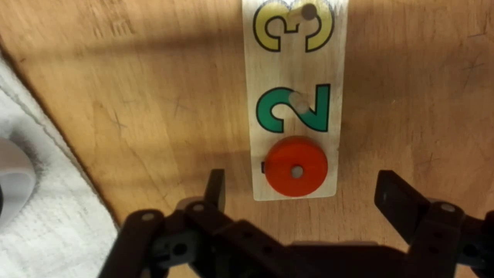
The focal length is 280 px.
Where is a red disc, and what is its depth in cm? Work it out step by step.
Pixel: (295, 153)
Opposite edges: (274, 145), (317, 188)
Apparent size = sqrt((317 - 274)**2 + (188 - 145)**2) = 61 px
Physical size ~ 3.6 cm
Depth = focal length * physical size / apparent size = 280 * 3.6 / 61 = 16.5 cm
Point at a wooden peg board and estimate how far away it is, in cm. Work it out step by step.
Pixel: (294, 44)
Opposite edges: (247, 100), (341, 100)
Apparent size = 341 - 247 = 94 px
Physical size ~ 5.6 cm
Depth = focal length * physical size / apparent size = 280 * 5.6 / 94 = 16.7 cm
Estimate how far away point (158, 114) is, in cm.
17.2
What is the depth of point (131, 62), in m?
0.16
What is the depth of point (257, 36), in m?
0.16
